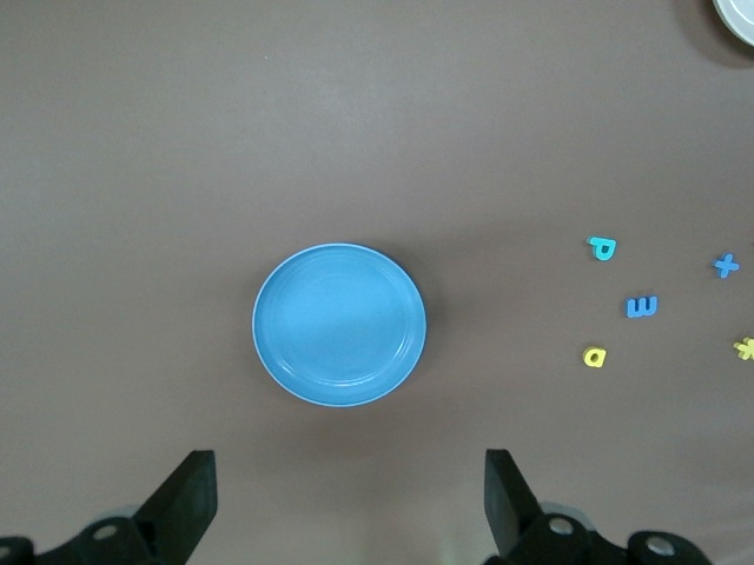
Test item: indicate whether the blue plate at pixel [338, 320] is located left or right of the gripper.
left
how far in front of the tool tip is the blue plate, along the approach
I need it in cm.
approx. 37.5 cm
